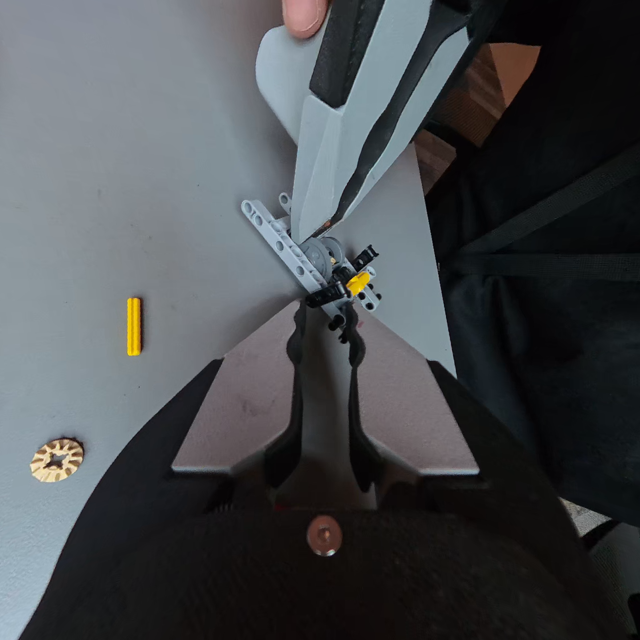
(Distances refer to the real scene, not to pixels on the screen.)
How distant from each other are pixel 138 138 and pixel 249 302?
95 millimetres

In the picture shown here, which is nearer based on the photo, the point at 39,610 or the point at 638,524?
the point at 39,610

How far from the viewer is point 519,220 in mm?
219

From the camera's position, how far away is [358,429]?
7.1 centimetres

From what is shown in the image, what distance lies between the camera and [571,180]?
19.5 centimetres

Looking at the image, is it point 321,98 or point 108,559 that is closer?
point 108,559

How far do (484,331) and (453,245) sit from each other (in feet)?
0.278

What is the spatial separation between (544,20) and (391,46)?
0.289 m

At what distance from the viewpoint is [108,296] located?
0.121m

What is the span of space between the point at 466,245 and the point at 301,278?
0.173 meters

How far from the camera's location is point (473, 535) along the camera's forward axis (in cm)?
4.8

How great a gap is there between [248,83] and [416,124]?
0.421 ft

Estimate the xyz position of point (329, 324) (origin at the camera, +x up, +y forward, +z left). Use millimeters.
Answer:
(-3, 159, -5)

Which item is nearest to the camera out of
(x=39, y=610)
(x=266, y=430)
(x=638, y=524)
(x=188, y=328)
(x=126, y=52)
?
(x=39, y=610)

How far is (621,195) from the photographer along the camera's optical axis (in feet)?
0.561

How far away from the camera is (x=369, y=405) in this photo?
0.077m

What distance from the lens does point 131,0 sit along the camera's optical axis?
0.565ft

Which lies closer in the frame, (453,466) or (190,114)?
(453,466)

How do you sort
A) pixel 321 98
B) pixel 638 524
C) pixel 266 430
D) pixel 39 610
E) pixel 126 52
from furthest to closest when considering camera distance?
1. pixel 638 524
2. pixel 126 52
3. pixel 321 98
4. pixel 266 430
5. pixel 39 610

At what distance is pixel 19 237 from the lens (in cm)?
11.3

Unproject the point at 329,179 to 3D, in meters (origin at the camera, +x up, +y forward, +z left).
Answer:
(0.056, 0.119, -0.004)

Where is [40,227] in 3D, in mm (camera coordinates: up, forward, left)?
(35, 118, 108)

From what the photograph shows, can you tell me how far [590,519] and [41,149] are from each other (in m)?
0.576
